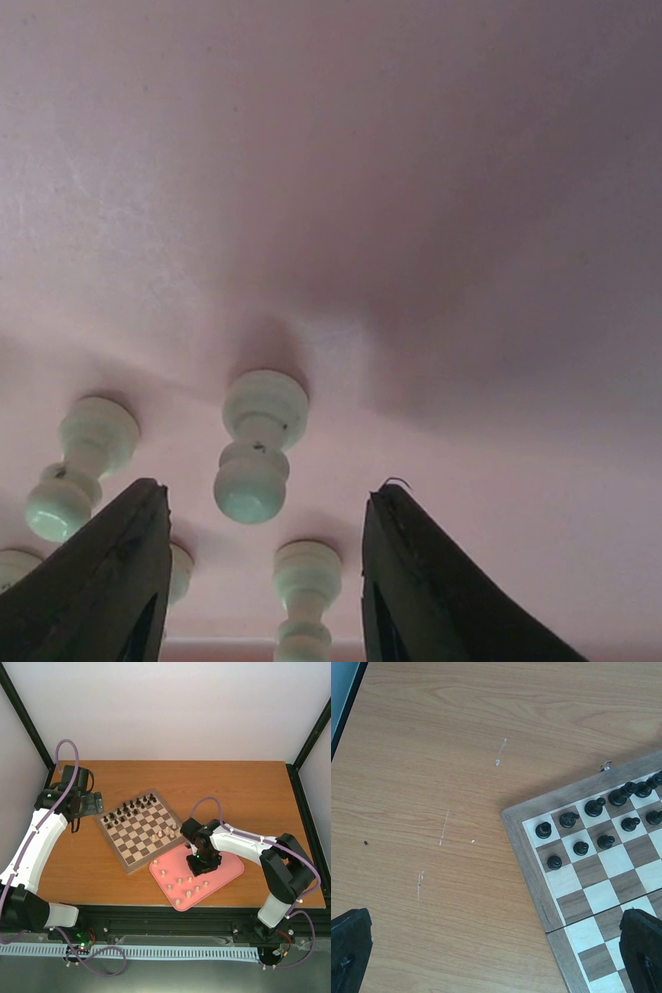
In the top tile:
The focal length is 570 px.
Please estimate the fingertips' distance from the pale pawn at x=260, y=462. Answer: It's 0.01 meters.
